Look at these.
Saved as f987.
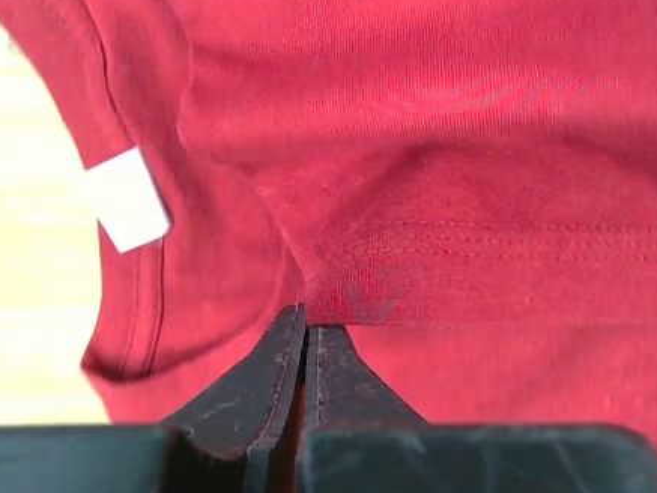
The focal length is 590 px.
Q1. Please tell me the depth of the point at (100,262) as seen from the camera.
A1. Its depth is about 20.5 centimetres.

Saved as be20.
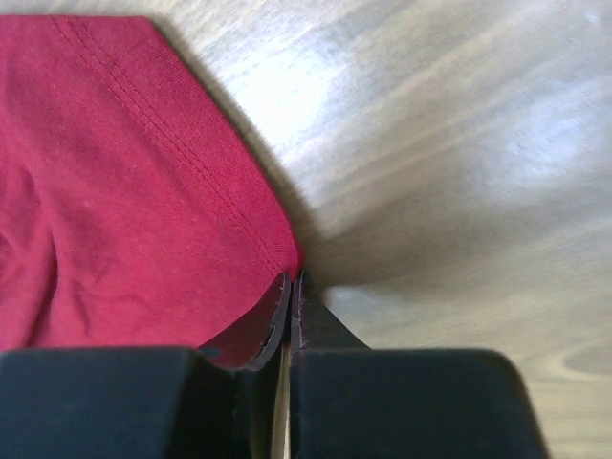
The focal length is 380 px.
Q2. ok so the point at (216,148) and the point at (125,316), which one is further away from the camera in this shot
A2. It would be the point at (125,316).

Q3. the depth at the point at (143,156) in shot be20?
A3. Estimated at 14.0 centimetres.

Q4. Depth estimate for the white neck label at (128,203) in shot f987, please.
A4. 18.5 centimetres.

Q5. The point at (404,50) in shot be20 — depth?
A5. Roughly 10.6 centimetres.

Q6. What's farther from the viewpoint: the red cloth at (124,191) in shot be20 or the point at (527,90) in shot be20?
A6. The red cloth at (124,191) in shot be20 is the more distant one.

